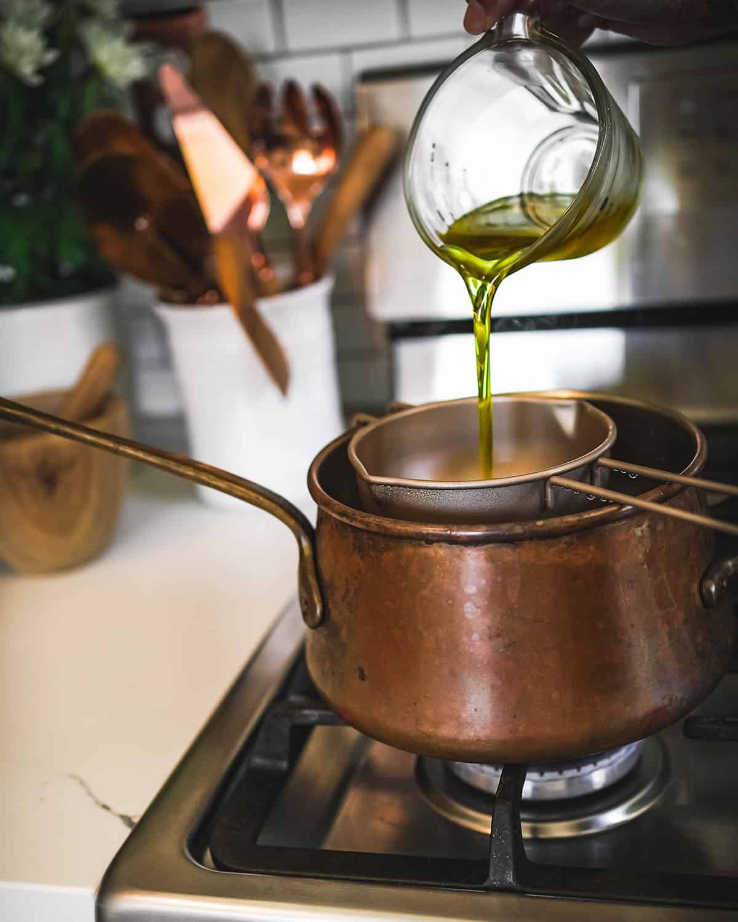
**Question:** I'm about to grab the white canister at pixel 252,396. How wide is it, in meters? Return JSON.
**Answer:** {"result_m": 0.146}

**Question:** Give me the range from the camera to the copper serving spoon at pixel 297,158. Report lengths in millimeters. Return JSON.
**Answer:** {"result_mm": 1221}

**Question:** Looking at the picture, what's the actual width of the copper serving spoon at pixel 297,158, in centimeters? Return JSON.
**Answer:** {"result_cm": 6.6}

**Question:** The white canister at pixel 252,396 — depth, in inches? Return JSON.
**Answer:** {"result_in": 48.2}

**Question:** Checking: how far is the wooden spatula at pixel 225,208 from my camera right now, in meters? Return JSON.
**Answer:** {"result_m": 1.163}

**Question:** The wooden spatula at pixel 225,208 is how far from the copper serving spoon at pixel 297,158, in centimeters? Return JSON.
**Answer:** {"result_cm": 9.0}

